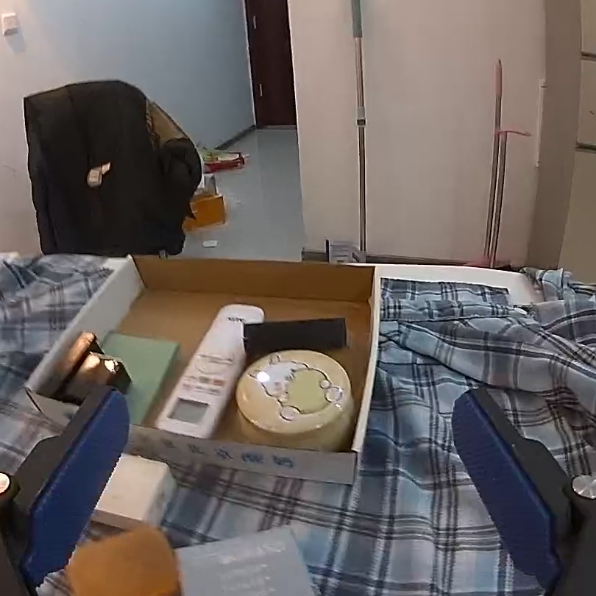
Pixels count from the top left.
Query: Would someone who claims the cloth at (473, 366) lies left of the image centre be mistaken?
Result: Yes.
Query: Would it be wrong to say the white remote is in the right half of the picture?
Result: Yes.
